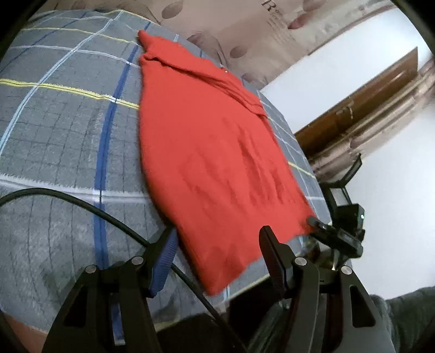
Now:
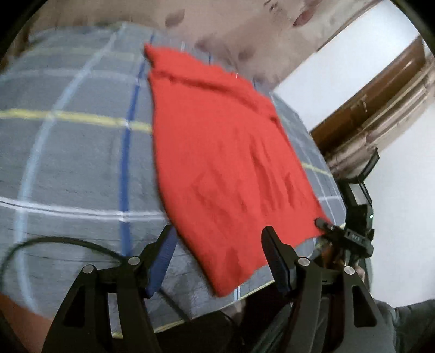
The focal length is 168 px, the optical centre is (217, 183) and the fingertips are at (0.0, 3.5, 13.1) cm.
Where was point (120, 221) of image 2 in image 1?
[95, 202]
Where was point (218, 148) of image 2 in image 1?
[207, 136]
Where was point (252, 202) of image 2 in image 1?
[241, 193]
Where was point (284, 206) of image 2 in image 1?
[273, 200]
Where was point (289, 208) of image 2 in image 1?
[278, 203]
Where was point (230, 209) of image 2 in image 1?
[218, 197]
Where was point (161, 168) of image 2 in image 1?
[146, 149]
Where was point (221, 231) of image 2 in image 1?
[209, 220]
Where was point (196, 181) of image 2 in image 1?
[183, 165]
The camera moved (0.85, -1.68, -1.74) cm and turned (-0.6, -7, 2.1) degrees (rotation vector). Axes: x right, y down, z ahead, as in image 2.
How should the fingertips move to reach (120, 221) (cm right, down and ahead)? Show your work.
In image 1: (95, 202)
Lens distortion: too large to triangulate
Depth ≈ 11.9 cm
Right of the camera ≈ -8.0 cm
Down from the camera ≈ 3.1 cm
From the fingertips = (right, down, depth) − fingertips = (-8.0, 3.1, 11.9) − (0.0, 3.5, 13.1) = (-8.0, -0.4, -1.2) cm
If I closed now, would that point be between the fingertips? no
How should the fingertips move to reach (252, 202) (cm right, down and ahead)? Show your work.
In image 1: (241, 193)
Lens distortion: small
Without the rotation = (241, 193) rotated by (0.6, 7, -2.1) degrees = (263, 190)
Parallax in y = 190 − 202 = -12 px
Pixels from centre = 190 − 183 = 7 px
Depth = (focal length × move down − pixels from centre × move ahead) / parallax = (168 × (-1.68) − 7 × (-1.74)) / (-12) = (-282.24 − (-12.18)) / (-12) = -270.06 / (-12) = 22.5 cm
Right of the camera = (x − centre x) × depth / focal length = (252 − 217) × 22.5 / 168 = 4.7 cm
Down from the camera = (y − centre y) × depth / focal length = (202 − 183) × 22.5 / 168 = 2.5 cm
From the fingertips = (right, down, depth) − fingertips = (4.7, 2.5, 22.5) − (0.0, 3.5, 13.1) = (4.7, -1.0, 9.4) cm
If I closed now, would that point be between the fingertips? no
